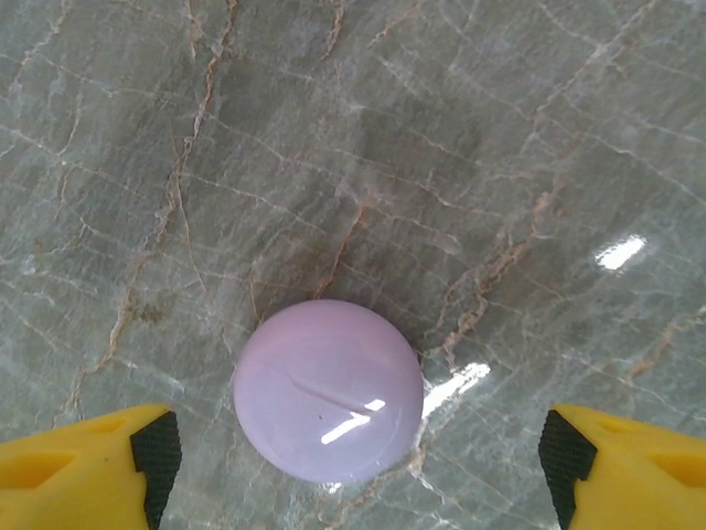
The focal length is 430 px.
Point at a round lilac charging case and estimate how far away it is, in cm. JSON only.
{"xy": [329, 389], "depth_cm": 10.2}
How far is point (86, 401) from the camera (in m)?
0.137
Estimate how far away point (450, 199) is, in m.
0.107
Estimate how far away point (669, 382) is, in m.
0.112
